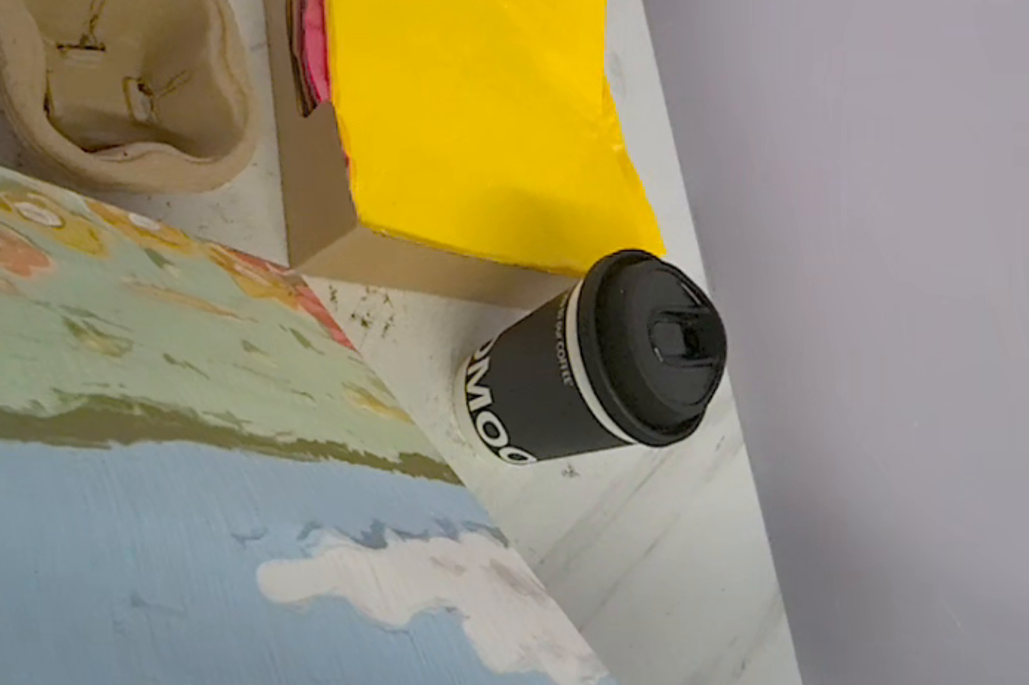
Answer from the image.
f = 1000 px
width of the lid at (650,329)? Roughly is fine. Don't use digits.

Eighty-one millimetres.

Tell me the distance from the viewpoint to the cardboard box. Roughly is fine. Don't use digits.

Four hundred sixty-eight millimetres.

